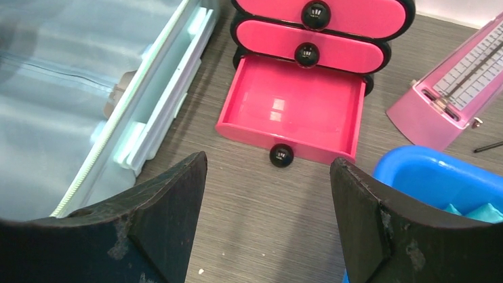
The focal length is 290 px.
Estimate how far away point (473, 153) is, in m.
0.41
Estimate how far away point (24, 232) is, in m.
0.04
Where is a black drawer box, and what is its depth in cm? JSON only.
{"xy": [323, 13], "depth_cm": 29.0}
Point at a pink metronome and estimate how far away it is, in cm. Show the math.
Pixel: (472, 68)
Endpoints: (462, 43), (500, 91)
Span in pixels = √((500 − 462)² + (91 − 43)²) = 61 px
Physical span ≈ 6.4 cm
Distance = focal length × physical span ÷ span in pixels = 290 × 6.4 ÷ 61 = 30.4 cm
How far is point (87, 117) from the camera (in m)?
0.37
